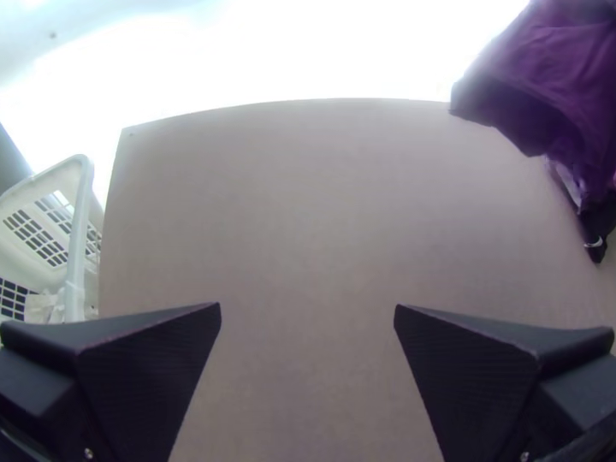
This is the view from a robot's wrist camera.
Question: With the spot at pixel (x=435, y=335) as zero, what's the depth of the spot at pixel (x=257, y=79)? Use mm. Digits only.
Answer: 496

Question: The spot at pixel (x=487, y=35) and the spot at pixel (x=487, y=111): which one is nearer to the camera?
Answer: spot at pixel (x=487, y=111)

Question: From the camera, how far is the spot at pixel (x=196, y=139)? Use mm. Digits only.
Answer: 415

Question: Camera distance of the spot at pixel (x=264, y=184)? Use mm. Digits only.
Answer: 385

Question: Tell me if the spot at pixel (x=525, y=232) is nearer to the camera than 200mm. Answer yes or no.
Answer: No.

